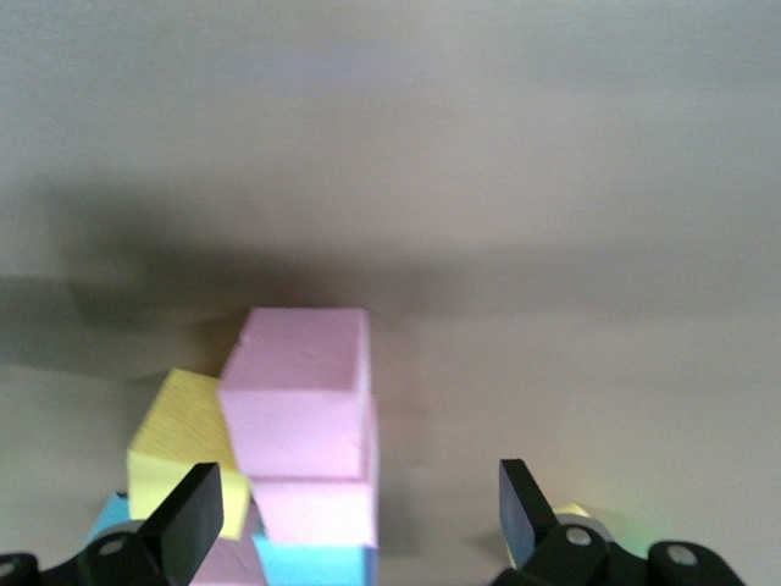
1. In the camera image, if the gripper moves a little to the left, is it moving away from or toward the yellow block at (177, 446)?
toward
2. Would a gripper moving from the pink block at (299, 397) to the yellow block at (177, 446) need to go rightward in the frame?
no
